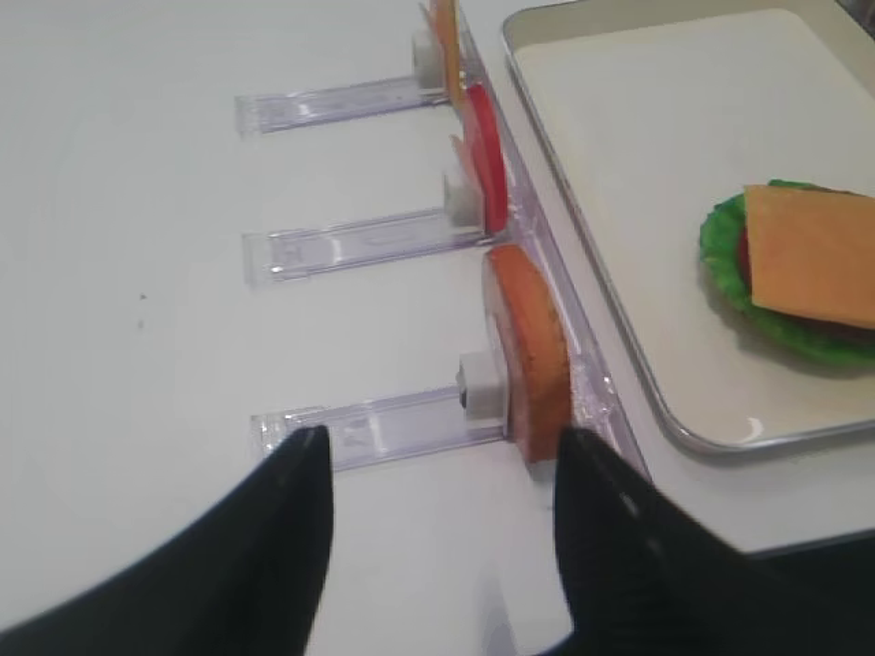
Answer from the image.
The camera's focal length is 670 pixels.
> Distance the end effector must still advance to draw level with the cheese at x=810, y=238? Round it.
Roughly 0.23 metres
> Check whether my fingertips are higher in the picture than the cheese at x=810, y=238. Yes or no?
No
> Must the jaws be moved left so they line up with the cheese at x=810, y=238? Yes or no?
No
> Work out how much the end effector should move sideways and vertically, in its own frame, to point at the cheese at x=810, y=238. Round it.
Right 0.19 metres, down 0.03 metres
